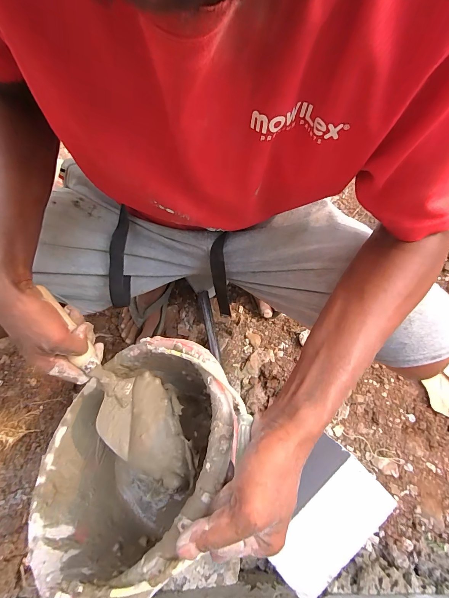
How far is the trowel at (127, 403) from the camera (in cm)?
34.8
